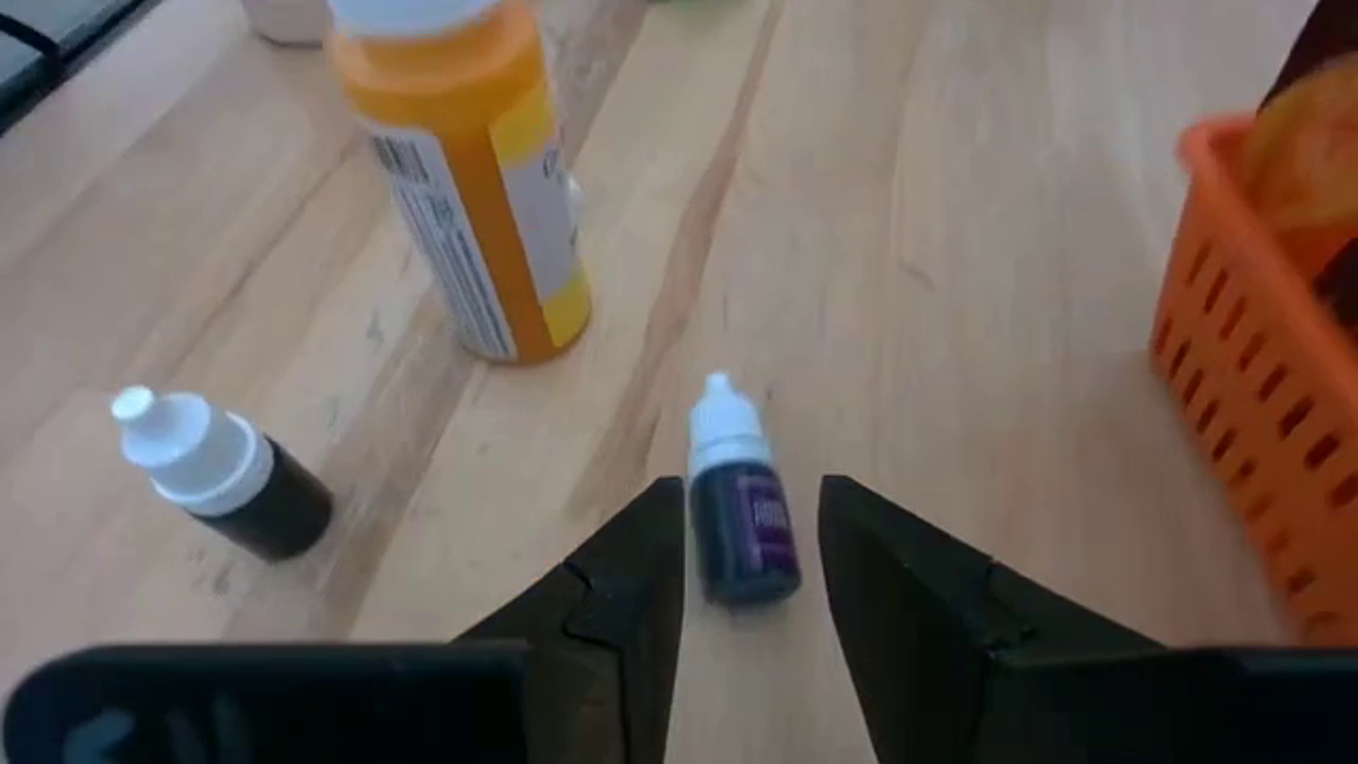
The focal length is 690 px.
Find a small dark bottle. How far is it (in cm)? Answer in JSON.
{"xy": [741, 510], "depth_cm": 13.2}
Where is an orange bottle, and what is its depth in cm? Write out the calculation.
Location: (469, 181)
Edges: (393, 190), (558, 152)
Size in the image = √((558 − 393)² + (190 − 152)²) = 169 px
True size ≈ 3.1 cm
Depth = focal length × true size / size in the image = 690 × 3.1 / 169 = 12.7 cm
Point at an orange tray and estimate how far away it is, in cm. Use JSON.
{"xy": [1274, 338], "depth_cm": 11.7}
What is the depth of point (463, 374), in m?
0.166
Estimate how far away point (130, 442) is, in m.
0.111
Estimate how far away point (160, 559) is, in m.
0.143
